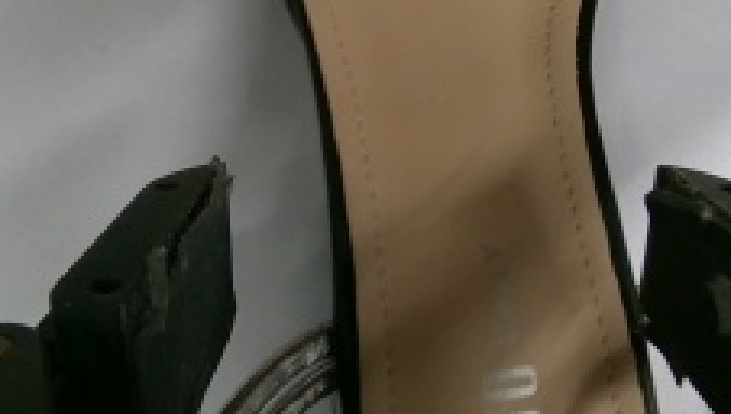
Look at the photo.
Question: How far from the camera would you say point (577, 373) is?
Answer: 120 millimeters

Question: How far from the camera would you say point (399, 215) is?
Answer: 121 millimeters

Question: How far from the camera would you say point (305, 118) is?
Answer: 152 millimeters

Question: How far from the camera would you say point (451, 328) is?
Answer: 119 millimeters

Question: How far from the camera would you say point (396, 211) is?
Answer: 121 millimeters

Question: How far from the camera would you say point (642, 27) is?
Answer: 158 millimeters

